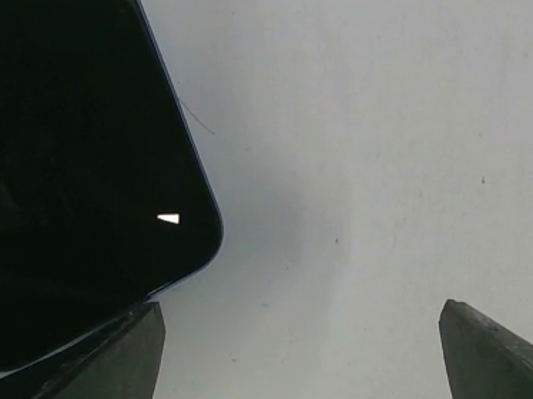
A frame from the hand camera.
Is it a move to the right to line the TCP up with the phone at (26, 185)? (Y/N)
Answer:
N
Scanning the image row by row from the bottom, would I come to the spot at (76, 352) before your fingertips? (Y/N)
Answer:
Y
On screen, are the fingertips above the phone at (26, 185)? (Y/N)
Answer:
N
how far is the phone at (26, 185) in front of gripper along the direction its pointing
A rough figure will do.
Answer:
Roughly 1 cm
